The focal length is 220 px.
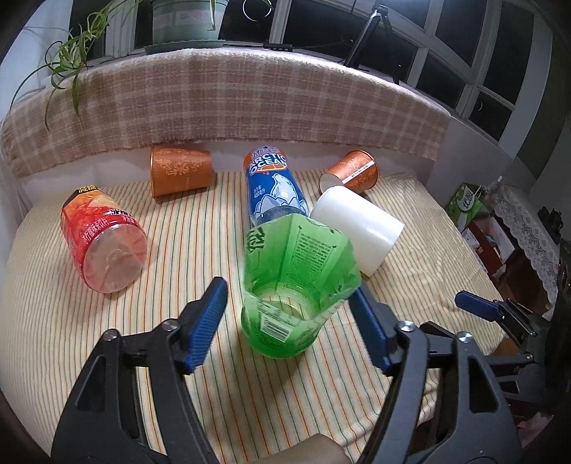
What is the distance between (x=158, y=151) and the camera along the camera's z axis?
0.239m

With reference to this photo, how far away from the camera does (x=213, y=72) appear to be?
0.219 m

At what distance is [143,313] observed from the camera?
171 millimetres

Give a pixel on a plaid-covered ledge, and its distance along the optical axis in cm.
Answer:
[228, 96], 25.1 cm

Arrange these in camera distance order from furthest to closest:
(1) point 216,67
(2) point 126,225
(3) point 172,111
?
(3) point 172,111 > (1) point 216,67 > (2) point 126,225

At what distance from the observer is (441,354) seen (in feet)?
0.188

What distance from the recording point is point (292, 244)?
136 millimetres

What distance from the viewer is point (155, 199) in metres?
0.275

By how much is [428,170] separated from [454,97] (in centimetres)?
149.4

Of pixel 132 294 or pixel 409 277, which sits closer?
pixel 132 294

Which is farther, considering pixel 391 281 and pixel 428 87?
pixel 428 87

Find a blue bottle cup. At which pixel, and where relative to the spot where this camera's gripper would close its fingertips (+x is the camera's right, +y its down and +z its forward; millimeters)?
(275,193), offset (-11, -69, 97)

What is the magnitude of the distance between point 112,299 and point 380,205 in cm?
41.4

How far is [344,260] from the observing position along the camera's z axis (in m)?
0.118

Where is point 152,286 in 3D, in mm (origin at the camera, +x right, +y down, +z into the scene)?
(-139, 63, 194)

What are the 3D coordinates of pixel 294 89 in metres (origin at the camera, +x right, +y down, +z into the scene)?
(0.012, -0.192, 0.267)

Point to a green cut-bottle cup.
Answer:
(293, 286)

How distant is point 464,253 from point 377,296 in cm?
25.6

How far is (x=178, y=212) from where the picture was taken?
26.8cm

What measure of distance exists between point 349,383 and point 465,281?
10.68 inches

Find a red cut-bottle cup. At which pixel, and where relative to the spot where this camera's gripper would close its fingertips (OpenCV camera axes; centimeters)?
[103,243], offset (-15.5, -2.0, 0.9)
